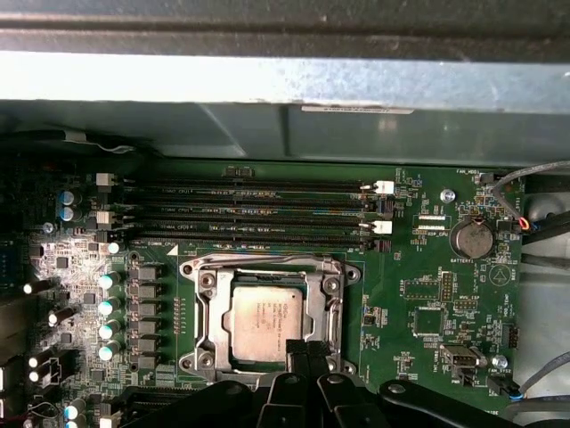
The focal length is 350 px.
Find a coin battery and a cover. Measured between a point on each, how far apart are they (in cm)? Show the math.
Coin battery: at (470, 239), depth: about 19.3 cm
Cover: at (220, 309), depth: about 19.7 cm
Difference in the image plane: about 14.4 cm
Depth difference = 19.7 - 19.3 = 0.4 cm
Straight-line distance = sqrt(difference in the image plane^2 + depth difference^2) = sqrt(14.4^2 + 0.4^2) = 14.4 cm
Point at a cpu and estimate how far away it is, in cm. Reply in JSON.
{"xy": [264, 321], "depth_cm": 19.6}
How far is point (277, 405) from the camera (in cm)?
9.1
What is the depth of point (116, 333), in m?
0.202
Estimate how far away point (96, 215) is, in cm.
20.3
